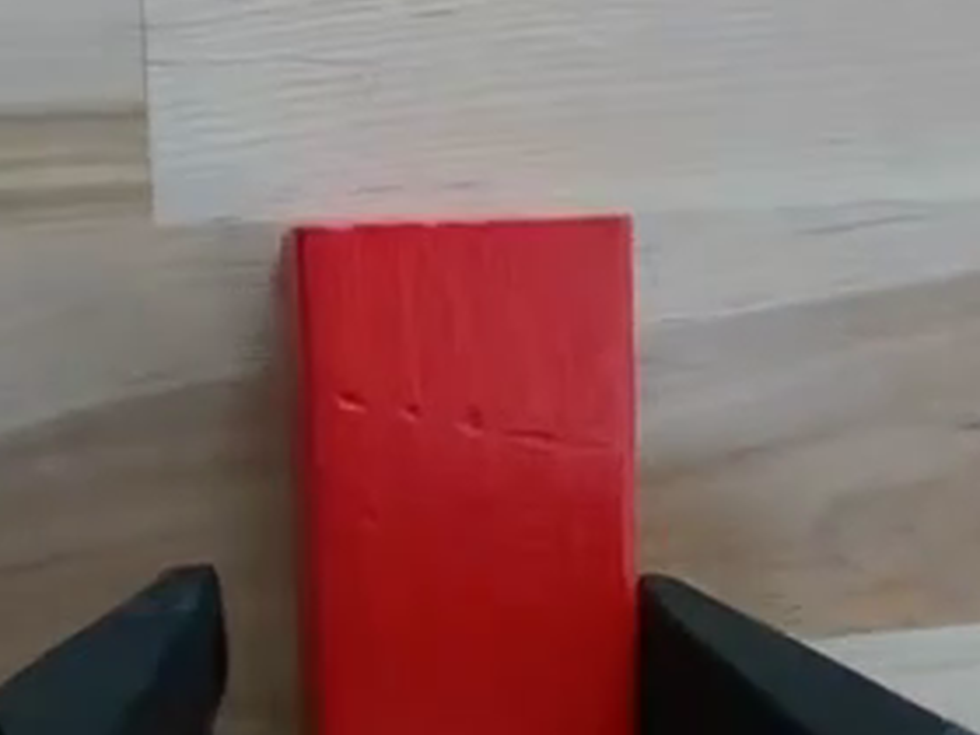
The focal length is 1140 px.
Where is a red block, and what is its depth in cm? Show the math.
Pixel: (470, 365)
Opposite edges: (304, 637), (630, 635)
Span in the image = sqrt((630 - 304)**2 + (637 - 635)**2) = 326 px
Actual span ~ 2.8 cm
Depth = focal length * actual span / span in the image = 1140 * 2.8 / 326 = 9.8 cm
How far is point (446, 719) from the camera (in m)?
0.096
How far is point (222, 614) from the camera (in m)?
0.104
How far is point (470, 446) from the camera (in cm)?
9.4
